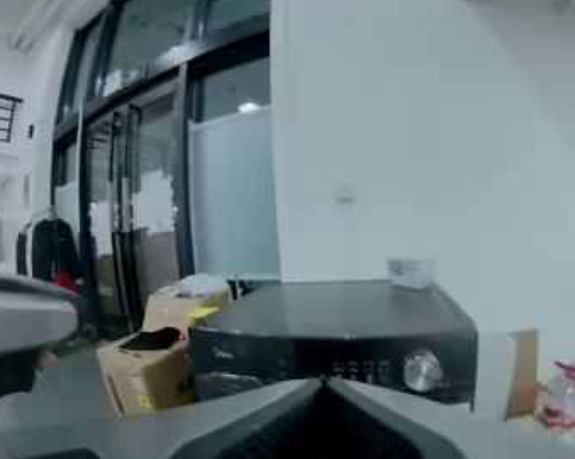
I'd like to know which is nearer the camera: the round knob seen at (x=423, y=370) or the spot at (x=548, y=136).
the round knob seen at (x=423, y=370)
